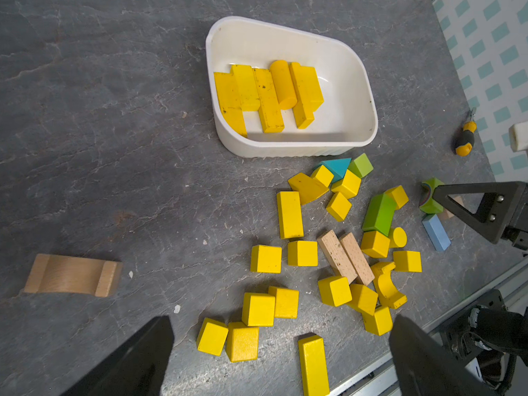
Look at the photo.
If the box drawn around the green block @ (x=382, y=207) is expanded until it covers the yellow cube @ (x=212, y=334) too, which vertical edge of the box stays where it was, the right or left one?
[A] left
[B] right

[B] right

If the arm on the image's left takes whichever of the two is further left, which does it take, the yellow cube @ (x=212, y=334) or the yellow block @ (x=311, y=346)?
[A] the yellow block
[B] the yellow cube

[B] the yellow cube

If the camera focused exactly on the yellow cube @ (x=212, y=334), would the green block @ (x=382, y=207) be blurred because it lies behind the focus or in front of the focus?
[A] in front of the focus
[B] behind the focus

[B] behind the focus

